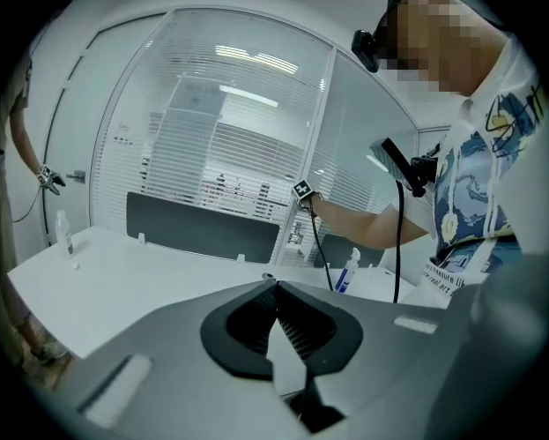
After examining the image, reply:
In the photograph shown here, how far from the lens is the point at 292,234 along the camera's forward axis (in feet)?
2.46

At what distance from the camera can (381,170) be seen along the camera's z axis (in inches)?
32.33

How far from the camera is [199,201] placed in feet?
1.89

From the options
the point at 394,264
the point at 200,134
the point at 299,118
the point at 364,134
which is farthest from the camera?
the point at 394,264

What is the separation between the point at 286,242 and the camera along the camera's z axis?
0.74m

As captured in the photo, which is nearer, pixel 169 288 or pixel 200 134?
pixel 169 288

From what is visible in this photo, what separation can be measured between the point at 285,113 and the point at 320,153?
0.949ft

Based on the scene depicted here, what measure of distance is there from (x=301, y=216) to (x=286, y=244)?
0.601ft

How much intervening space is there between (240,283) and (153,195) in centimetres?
58.2

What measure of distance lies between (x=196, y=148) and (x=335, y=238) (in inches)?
36.46

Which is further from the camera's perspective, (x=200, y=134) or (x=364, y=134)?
(x=364, y=134)

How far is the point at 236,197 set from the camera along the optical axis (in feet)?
2.03

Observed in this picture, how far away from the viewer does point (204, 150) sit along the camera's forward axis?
526 millimetres

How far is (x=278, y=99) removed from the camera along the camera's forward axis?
54.5 cm

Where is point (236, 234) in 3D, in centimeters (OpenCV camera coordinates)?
(-18.6, 7.0, 63.9)

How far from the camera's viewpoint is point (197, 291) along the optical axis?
414mm

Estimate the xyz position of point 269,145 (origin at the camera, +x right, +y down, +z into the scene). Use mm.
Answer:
(-27, -370, 602)

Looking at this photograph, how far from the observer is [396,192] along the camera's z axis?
927mm

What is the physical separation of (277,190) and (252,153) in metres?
0.22

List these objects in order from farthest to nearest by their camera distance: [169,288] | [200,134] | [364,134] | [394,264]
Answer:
1. [394,264]
2. [364,134]
3. [200,134]
4. [169,288]

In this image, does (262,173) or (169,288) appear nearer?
(169,288)

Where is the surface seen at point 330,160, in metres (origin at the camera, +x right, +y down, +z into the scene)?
(0.324, -0.349, 0.699)

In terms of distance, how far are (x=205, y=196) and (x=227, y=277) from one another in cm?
38.4
